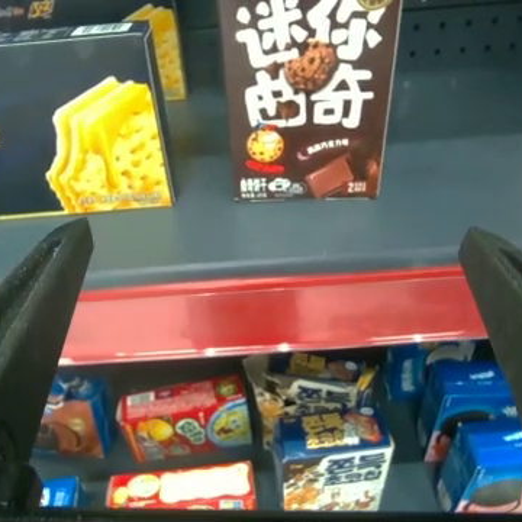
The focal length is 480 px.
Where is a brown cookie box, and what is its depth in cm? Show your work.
Pixel: (313, 94)
Edge pixels: (228, 100), (390, 100)
Size in pixels = 390 − 228 = 162 px
Physical size ≈ 9.1 cm
Depth = focal length × physical size / size in pixels = 480 × 9.1 / 162 = 27.0 cm
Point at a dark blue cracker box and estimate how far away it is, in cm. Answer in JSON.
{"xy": [21, 123], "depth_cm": 26.9}
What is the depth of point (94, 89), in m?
0.259
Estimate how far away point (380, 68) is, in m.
0.253
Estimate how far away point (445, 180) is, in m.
0.319
